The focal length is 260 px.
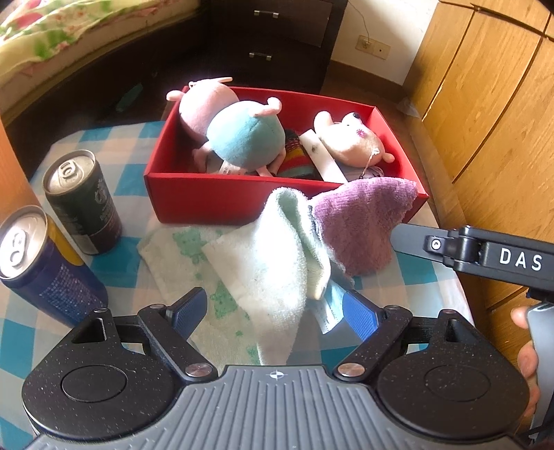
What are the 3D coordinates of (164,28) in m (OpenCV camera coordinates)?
(-0.353, -0.651, 0.564)

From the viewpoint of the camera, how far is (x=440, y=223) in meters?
0.702

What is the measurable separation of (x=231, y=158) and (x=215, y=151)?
0.023m

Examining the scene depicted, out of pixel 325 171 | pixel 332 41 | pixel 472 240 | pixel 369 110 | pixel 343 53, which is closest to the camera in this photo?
pixel 472 240

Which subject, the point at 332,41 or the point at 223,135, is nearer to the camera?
the point at 223,135

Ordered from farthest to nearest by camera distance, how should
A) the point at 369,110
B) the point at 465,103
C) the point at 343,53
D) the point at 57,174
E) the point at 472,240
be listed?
1. the point at 343,53
2. the point at 465,103
3. the point at 369,110
4. the point at 57,174
5. the point at 472,240

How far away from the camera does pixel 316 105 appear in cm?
33.1

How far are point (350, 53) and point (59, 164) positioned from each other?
4.517ft

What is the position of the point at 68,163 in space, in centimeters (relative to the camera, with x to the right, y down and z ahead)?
(-17.4, -6.0, 15.9)

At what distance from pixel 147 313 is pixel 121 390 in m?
0.044

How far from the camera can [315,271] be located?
0.191 meters

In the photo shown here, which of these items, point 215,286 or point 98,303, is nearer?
point 98,303

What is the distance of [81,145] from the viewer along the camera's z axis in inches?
11.47

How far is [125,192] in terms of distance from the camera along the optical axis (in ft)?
0.861

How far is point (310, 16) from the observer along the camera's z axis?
67.2 cm

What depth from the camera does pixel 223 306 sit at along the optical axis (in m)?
0.215

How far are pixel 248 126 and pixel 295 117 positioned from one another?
0.500ft

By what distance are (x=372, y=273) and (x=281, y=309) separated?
0.131 m

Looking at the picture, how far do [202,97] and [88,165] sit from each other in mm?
138

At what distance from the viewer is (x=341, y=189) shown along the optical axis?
0.201 metres

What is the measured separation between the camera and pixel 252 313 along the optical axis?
17.6cm

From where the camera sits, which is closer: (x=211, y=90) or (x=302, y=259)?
(x=302, y=259)

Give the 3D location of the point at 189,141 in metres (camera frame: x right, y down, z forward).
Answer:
(-0.100, -0.108, 0.274)
